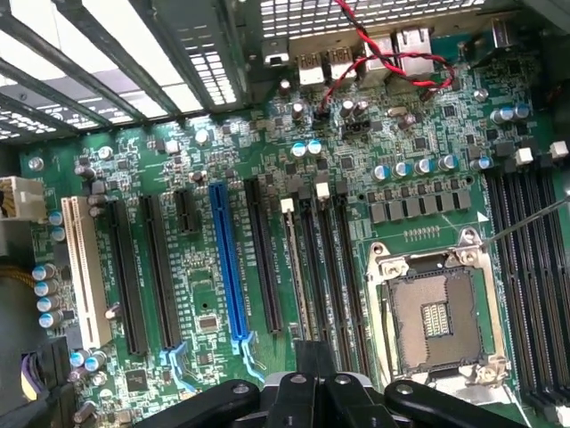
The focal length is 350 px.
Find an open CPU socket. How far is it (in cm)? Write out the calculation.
Pixel: (435, 320)
Edge pixels: (373, 331), (497, 311)
Span in pixels = √((497 − 373)² + (331 − 311)²) = 126 px
Real span ≈ 7.7 cm
Distance = focal length × real span / span in pixels = 350 × 7.7 / 126 = 21.4 cm
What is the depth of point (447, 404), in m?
0.084
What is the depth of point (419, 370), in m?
0.207
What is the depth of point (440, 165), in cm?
20.9
